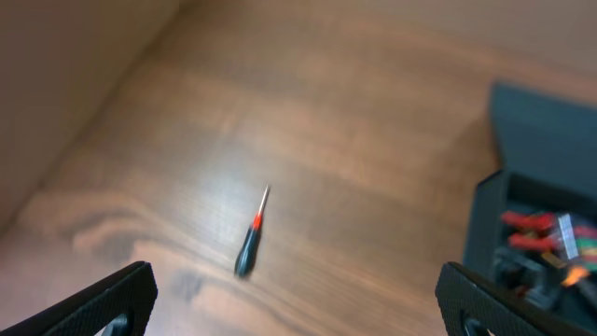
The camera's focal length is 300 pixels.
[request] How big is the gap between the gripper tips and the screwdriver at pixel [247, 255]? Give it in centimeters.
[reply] Roughly 37 cm.
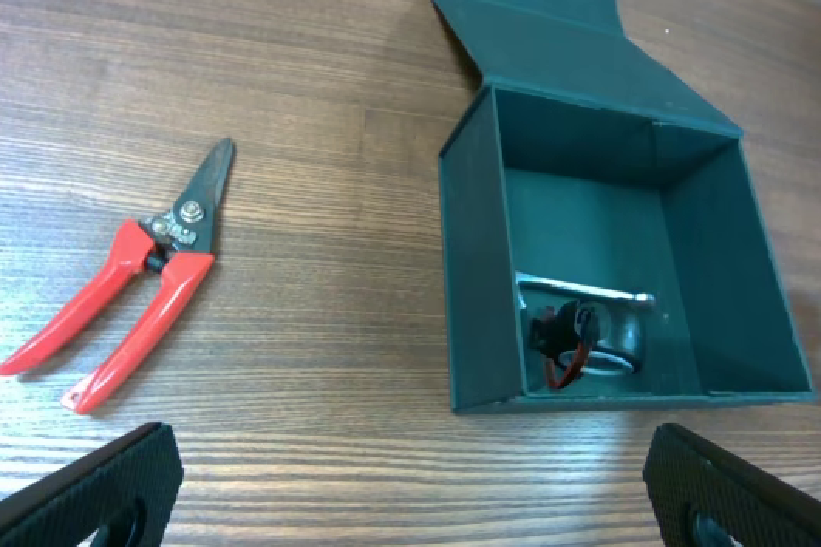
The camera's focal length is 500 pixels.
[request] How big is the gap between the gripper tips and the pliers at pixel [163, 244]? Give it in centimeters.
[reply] Roughly 23 cm.
